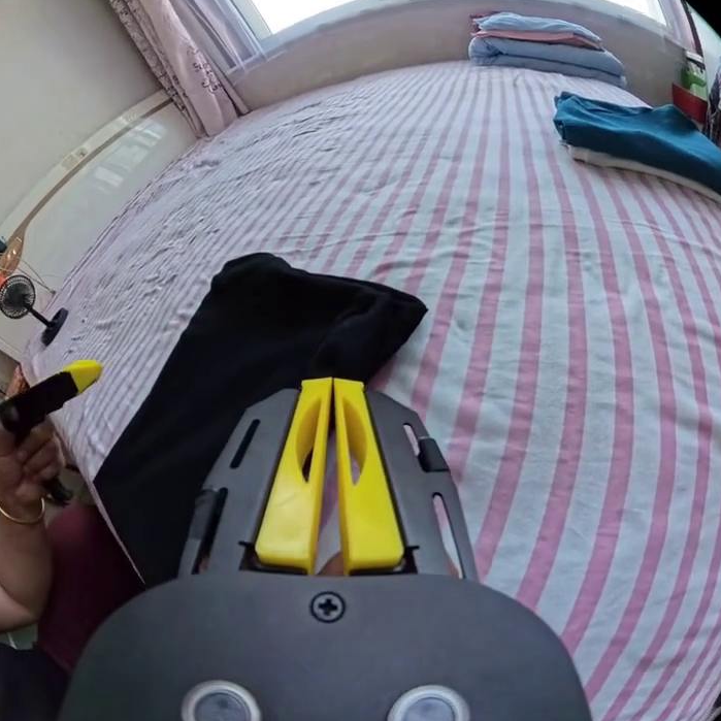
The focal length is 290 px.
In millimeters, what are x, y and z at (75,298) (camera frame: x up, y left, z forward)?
(399, 1583, 1103)

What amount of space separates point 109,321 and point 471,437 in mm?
1057

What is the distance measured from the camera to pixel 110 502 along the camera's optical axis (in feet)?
0.91

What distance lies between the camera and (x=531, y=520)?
0.630 feet

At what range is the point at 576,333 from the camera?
0.830ft

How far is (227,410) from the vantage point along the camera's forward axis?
1.040 feet

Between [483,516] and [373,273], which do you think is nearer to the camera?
[483,516]

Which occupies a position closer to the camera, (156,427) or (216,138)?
(156,427)

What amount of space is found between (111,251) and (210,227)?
1.13m

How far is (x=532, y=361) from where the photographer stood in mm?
257

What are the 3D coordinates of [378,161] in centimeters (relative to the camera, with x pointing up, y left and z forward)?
(47.1, -5.3, 60.3)

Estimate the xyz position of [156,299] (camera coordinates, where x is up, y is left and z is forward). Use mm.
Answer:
(171, 525, 627)

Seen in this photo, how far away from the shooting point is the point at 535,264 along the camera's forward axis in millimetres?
314

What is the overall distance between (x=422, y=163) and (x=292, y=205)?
0.983ft

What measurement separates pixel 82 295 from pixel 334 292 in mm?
1647

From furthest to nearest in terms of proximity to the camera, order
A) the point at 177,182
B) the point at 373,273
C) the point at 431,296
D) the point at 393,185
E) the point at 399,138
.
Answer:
1. the point at 177,182
2. the point at 399,138
3. the point at 393,185
4. the point at 373,273
5. the point at 431,296

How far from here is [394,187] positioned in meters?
0.51

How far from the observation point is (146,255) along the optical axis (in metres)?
0.88

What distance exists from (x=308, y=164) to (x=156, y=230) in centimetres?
79.6

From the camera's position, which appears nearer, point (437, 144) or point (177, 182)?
point (437, 144)

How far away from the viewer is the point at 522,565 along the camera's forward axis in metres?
0.17

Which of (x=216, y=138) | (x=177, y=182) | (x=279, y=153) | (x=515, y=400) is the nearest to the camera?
(x=515, y=400)

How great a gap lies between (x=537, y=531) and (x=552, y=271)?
0.28 m
